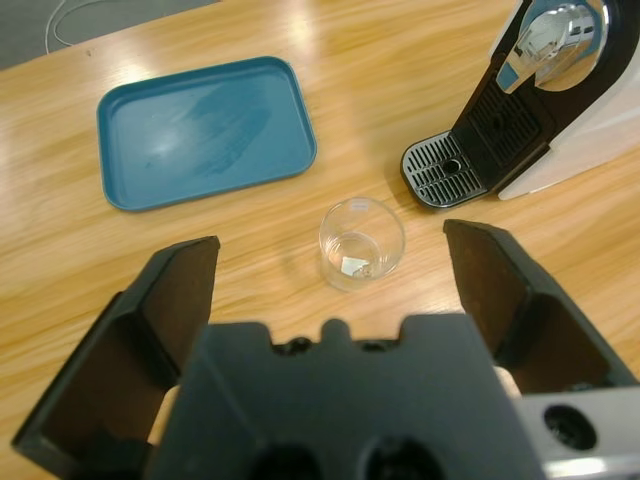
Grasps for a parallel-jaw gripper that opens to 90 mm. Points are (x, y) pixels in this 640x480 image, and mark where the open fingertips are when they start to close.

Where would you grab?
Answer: [[158, 69], [167, 101]]

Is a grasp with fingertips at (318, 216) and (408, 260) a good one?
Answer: Yes

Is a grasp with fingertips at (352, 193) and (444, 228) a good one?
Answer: No

